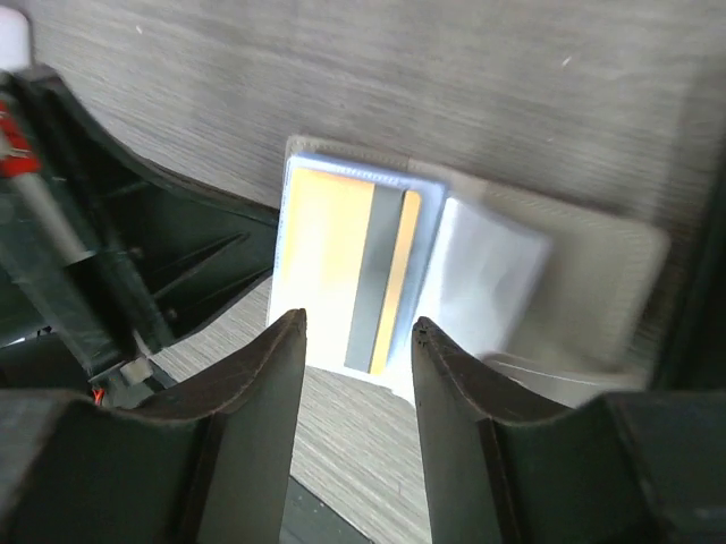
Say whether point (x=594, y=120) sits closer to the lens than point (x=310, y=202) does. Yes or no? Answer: Yes
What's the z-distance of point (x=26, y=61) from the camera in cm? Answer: 32.3
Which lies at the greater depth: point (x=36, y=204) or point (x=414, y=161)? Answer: point (x=414, y=161)
